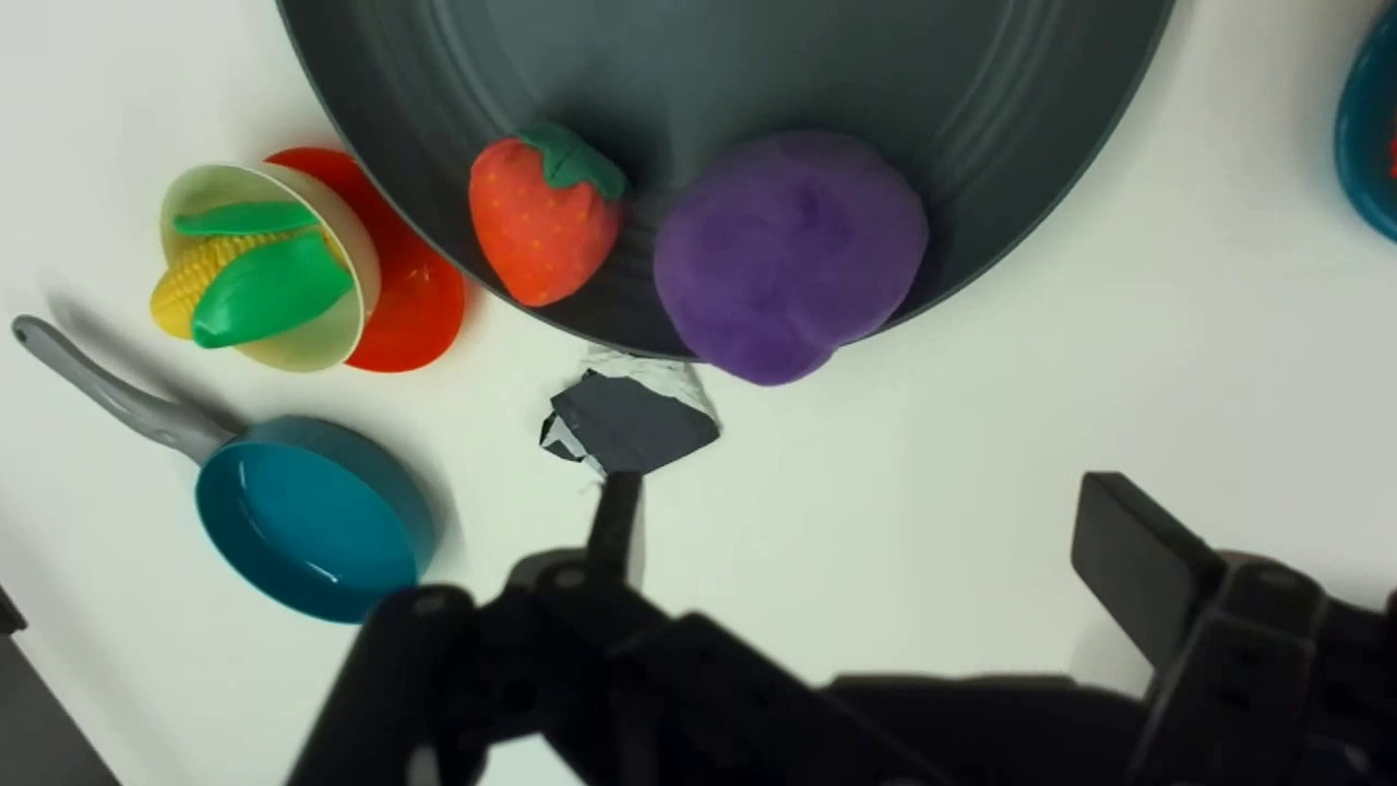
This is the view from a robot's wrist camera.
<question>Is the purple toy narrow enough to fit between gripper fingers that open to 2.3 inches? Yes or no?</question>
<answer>no</answer>
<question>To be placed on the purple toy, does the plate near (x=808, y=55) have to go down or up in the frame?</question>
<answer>down</answer>
